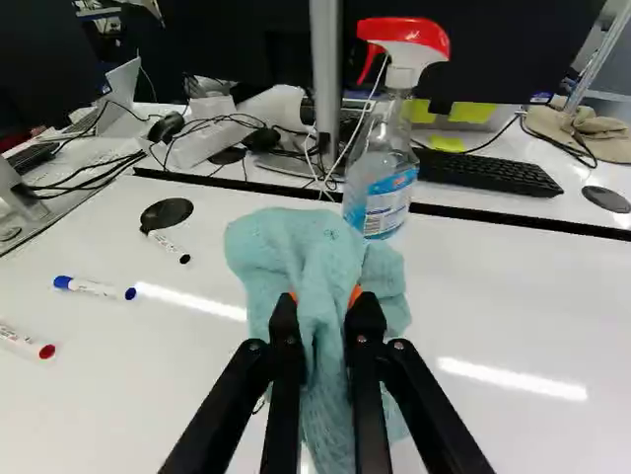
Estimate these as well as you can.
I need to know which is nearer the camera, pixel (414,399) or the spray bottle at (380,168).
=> pixel (414,399)
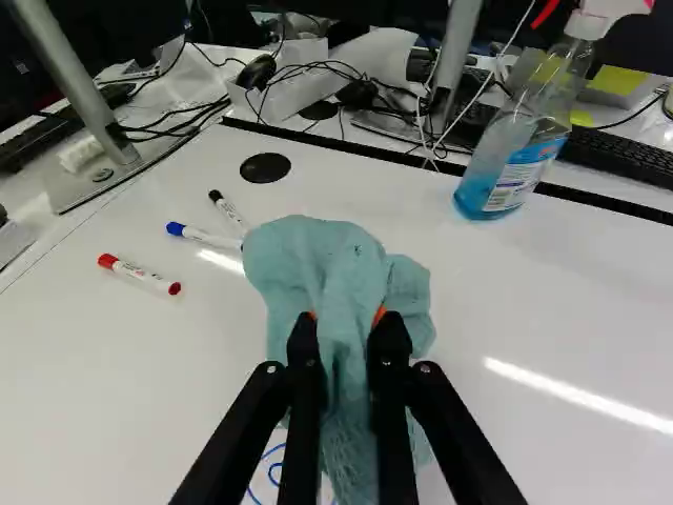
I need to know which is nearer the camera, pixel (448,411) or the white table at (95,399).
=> pixel (448,411)
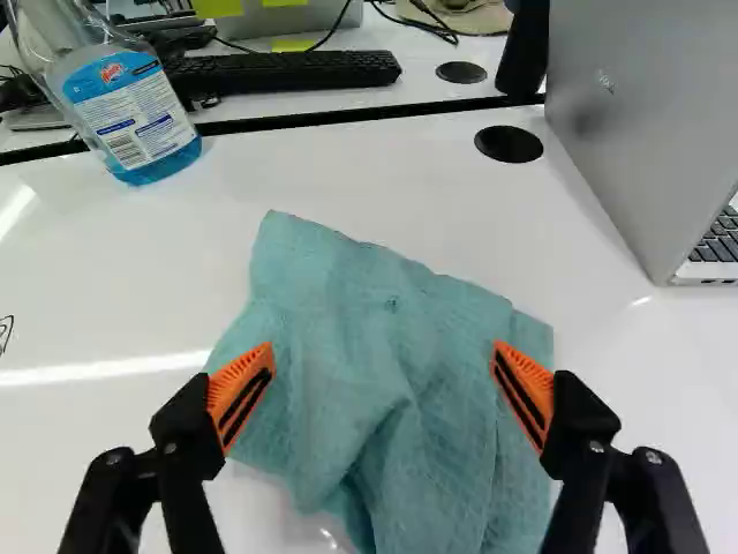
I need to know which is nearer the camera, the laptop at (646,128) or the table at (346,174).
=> laptop
